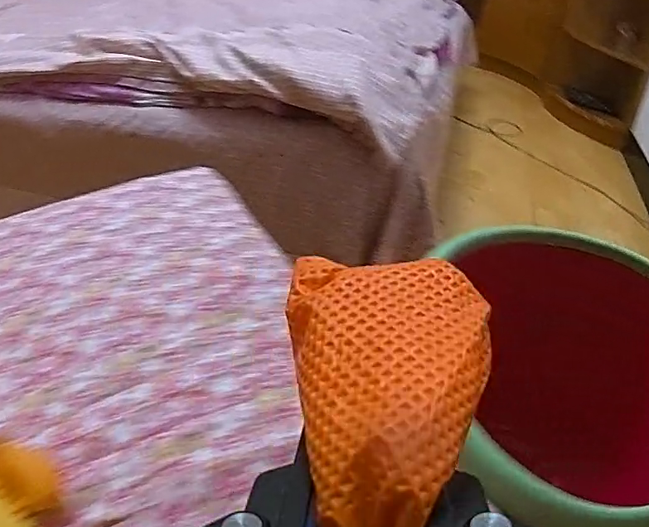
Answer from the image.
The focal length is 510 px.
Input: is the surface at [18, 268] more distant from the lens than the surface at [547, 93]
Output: no
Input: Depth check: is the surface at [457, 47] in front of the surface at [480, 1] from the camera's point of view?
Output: yes
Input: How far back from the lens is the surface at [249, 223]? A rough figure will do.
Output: 0.4 m
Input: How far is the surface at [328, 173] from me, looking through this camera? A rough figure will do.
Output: 0.8 m
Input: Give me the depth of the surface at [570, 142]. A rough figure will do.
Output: 2.1 m
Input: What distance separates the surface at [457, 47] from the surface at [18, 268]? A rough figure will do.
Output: 1.5 m
